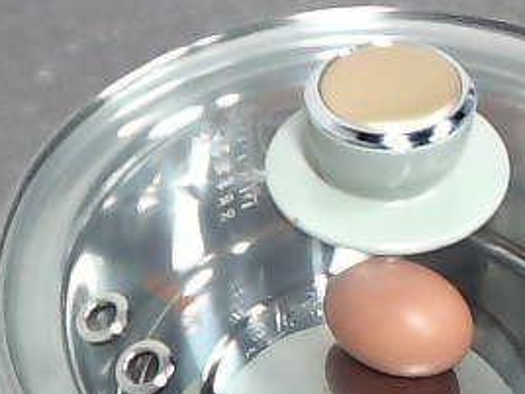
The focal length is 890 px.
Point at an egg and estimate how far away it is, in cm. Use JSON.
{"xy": [398, 316], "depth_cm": 30.4}
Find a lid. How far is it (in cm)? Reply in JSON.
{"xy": [171, 365], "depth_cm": 33.1}
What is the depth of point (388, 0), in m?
0.60
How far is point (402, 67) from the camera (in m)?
0.24
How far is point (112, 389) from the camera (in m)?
0.28
